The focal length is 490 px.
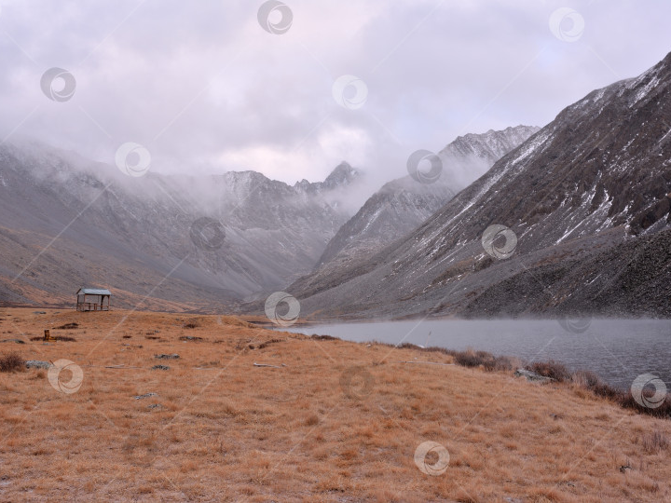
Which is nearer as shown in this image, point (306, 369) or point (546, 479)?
point (546, 479)

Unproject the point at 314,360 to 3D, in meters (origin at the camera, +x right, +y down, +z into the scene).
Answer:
(-1.36, 7.11, 31.92)

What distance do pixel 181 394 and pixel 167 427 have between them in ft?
15.0

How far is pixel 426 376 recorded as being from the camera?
2623 cm

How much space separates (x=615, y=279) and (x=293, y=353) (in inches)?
2568

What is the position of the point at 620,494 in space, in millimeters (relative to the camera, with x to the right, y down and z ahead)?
(7057, 6025, 12223)

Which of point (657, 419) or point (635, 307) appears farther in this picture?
point (635, 307)

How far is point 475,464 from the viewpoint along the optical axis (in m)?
13.8

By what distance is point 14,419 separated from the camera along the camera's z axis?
15801mm

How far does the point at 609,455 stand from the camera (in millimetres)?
15036

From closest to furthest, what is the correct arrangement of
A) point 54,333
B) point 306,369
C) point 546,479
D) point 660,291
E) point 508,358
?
point 546,479
point 306,369
point 508,358
point 54,333
point 660,291

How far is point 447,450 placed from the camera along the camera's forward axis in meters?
15.1

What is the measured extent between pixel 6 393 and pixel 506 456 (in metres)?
18.3

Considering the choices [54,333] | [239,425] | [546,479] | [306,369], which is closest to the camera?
[546,479]

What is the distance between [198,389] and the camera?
21.7 meters

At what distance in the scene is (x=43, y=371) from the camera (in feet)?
76.8

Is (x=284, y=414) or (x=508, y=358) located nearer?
(x=284, y=414)

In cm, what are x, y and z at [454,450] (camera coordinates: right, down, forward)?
(363, 609, 1507)

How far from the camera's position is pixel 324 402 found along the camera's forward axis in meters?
20.4

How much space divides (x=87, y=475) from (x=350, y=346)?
32.5m

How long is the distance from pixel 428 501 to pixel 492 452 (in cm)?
467

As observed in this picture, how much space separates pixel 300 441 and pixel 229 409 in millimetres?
4259

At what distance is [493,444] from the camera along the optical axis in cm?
1601
